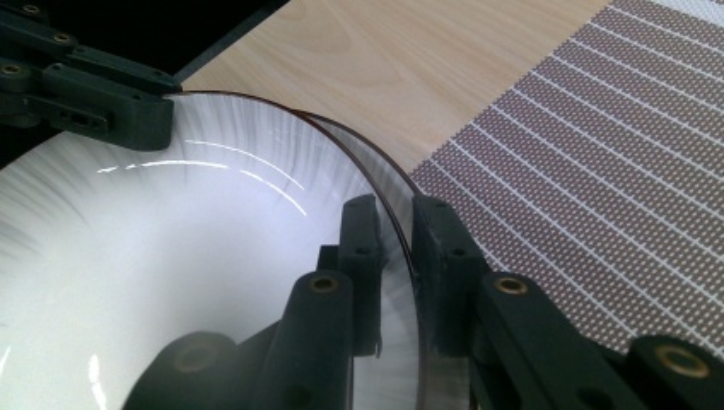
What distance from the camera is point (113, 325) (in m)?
0.161

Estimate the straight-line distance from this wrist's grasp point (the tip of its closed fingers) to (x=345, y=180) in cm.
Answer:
3.1

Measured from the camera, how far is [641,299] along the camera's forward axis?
0.120m

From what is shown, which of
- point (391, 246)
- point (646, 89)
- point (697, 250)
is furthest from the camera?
point (646, 89)

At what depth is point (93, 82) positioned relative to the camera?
12.9 centimetres

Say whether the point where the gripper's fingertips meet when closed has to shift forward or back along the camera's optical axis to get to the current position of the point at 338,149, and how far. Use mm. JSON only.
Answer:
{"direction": "forward", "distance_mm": 18}

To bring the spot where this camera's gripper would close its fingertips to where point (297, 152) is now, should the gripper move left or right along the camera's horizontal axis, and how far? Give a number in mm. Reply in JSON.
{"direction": "left", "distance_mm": 33}

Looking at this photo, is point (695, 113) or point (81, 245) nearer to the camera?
point (695, 113)

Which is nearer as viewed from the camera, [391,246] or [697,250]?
[391,246]

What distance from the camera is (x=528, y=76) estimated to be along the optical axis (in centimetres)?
17.0

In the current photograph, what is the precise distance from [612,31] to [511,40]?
0.043 metres

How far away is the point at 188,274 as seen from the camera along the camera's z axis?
0.164 m

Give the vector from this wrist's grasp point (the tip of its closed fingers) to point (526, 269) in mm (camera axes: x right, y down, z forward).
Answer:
(51, 17, 21)

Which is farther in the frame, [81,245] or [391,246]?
[81,245]

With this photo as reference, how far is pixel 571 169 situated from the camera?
0.477 feet

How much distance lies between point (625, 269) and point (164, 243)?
183 mm

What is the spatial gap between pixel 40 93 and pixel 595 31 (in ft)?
0.747

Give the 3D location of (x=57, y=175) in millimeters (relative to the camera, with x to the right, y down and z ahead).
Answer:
(-126, -12, 152)

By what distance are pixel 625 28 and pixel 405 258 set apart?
160 millimetres

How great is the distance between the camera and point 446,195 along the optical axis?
15.5 centimetres

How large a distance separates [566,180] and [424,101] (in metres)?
0.073

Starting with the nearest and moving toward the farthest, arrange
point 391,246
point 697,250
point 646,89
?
point 391,246, point 697,250, point 646,89

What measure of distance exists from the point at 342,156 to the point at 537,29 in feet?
0.409

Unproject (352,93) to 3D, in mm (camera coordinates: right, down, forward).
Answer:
(-4, -58, 194)

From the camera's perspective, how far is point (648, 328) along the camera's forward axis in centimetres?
11.6

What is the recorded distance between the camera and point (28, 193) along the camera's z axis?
0.149 metres

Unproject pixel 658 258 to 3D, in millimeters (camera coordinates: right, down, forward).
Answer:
(100, 19, 124)
